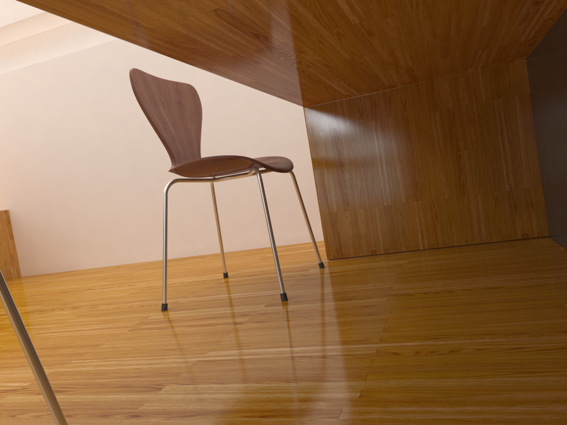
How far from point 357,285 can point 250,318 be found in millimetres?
319

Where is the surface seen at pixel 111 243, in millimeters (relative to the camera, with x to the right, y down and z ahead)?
(-970, 173, 2769)

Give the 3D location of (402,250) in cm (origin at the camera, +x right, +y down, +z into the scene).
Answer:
(41, 13, 169)

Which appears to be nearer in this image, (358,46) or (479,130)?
(358,46)

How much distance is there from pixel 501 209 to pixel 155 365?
1.19 metres

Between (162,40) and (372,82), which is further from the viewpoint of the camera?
(372,82)

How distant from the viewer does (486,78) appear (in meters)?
1.56

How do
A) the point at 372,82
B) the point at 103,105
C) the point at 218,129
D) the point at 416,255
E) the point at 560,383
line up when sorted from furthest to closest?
the point at 103,105, the point at 218,129, the point at 416,255, the point at 372,82, the point at 560,383

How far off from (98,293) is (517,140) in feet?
5.18

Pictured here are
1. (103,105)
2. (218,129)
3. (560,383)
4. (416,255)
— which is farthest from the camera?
(103,105)

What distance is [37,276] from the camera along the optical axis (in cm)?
283

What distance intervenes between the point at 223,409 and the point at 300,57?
724 mm

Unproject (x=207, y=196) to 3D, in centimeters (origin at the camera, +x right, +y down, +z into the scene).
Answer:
(-39, -8, 255)

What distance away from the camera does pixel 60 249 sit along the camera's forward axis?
2888 mm

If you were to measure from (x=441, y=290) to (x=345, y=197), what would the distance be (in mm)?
675

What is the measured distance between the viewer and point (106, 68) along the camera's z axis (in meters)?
2.66

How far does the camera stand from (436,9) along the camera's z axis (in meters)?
0.87

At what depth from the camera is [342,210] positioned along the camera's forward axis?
1745 mm

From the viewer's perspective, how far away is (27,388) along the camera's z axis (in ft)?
2.95

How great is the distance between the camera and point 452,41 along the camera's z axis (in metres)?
1.13

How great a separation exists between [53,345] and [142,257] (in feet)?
5.05

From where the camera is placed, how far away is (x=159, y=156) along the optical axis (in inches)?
103
